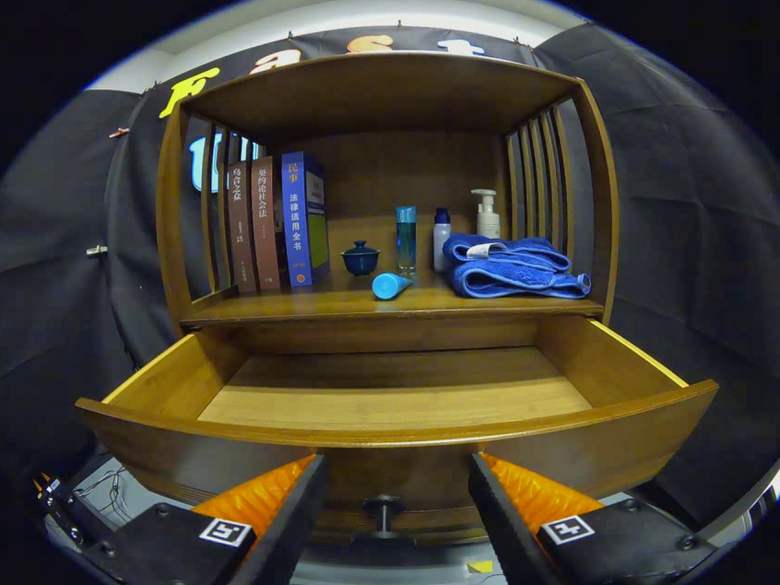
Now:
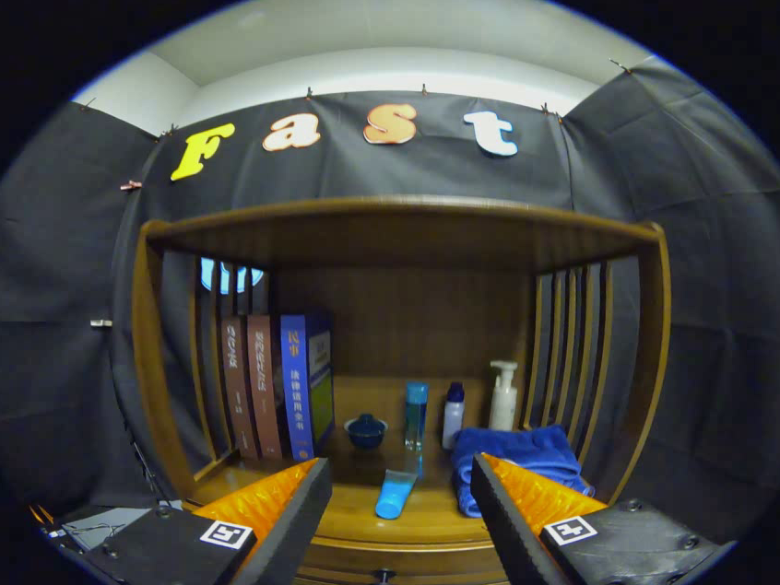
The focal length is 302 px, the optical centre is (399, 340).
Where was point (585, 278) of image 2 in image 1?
[541, 125]
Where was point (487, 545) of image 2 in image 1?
[485, 309]
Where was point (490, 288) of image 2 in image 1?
[466, 142]
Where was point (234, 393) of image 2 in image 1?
[237, 225]
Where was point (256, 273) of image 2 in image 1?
[256, 145]
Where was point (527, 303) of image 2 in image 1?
[501, 155]
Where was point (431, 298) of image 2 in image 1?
[412, 150]
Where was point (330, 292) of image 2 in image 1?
[321, 153]
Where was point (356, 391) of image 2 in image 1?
[349, 231]
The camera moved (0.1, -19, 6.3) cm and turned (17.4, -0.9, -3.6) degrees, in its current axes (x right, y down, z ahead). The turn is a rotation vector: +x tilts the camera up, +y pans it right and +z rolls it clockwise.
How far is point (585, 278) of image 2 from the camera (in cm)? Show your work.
Same point in image 1: (541, 125)
Lens distortion: too large to triangulate
Estimated depth: about 37.1 cm
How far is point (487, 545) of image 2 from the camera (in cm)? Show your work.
Same point in image 1: (485, 309)
Lens distortion: too large to triangulate
Estimated depth: about 23.9 cm
